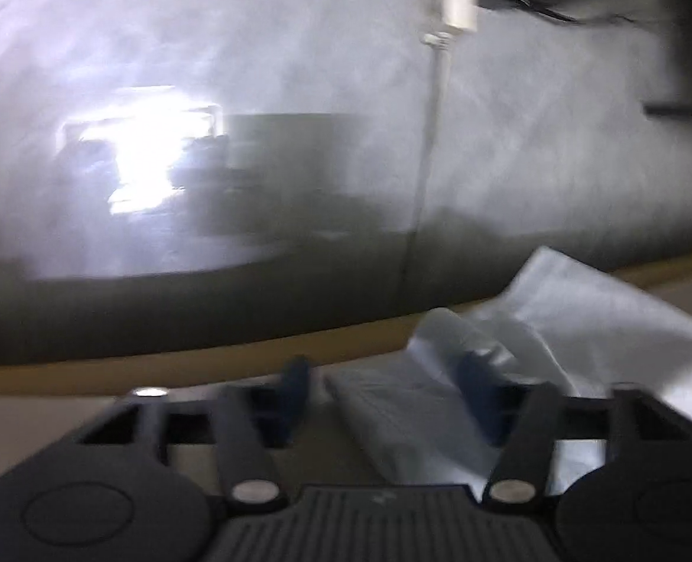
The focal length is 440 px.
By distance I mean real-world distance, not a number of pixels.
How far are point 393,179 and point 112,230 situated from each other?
0.860 ft

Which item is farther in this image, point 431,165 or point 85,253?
point 431,165

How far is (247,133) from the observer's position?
13.96 inches

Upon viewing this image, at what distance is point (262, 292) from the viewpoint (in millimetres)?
389

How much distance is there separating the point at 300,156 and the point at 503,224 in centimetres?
23.0

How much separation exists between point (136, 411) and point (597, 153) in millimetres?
564

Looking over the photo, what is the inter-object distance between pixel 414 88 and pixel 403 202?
0.114m

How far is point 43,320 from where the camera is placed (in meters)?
0.331

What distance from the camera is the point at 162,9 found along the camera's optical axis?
0.966 feet

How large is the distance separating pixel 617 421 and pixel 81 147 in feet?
1.286

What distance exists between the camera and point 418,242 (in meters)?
0.426

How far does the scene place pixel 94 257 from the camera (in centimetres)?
34.0

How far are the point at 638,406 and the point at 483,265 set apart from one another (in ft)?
1.288

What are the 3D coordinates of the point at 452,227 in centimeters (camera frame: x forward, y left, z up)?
(43.4, -10.8, 5.4)

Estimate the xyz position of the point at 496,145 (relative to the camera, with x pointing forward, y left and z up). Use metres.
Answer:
(0.432, -0.158, 0.145)

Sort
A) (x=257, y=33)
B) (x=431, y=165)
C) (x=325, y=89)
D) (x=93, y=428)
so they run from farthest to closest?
(x=431, y=165)
(x=325, y=89)
(x=257, y=33)
(x=93, y=428)

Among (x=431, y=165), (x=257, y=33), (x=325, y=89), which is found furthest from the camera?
(x=431, y=165)

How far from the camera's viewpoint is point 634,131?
0.489 meters

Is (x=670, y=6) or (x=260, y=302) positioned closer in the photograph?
(x=260, y=302)

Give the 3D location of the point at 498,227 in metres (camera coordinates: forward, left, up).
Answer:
(0.450, -0.163, 0.057)

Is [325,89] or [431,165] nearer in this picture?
[325,89]

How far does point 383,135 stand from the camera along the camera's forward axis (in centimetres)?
39.5

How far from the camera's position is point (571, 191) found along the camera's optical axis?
18.52 inches
